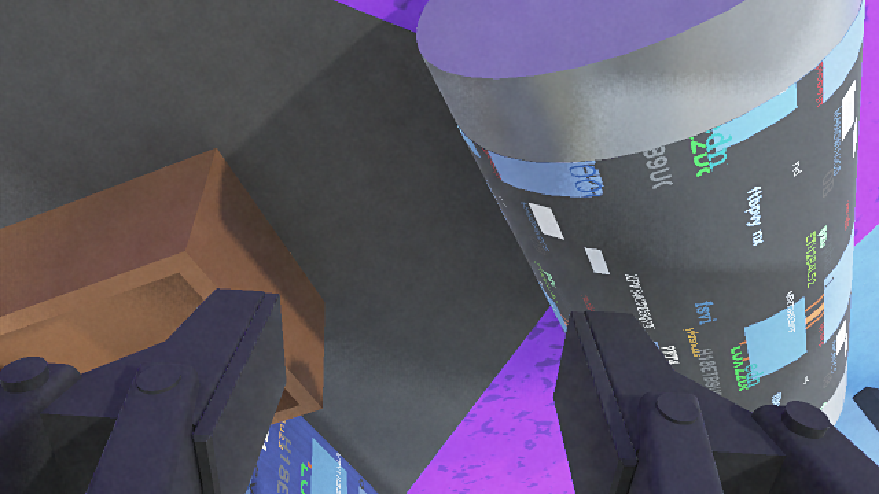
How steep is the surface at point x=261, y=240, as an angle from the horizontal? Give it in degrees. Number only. 90
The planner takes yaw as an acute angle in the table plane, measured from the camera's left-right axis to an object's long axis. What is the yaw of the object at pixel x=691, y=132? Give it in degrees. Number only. 65
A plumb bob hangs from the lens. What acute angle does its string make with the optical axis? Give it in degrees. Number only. 41
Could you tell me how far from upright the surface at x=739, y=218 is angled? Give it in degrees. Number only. 89
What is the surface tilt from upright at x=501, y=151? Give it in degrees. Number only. 33
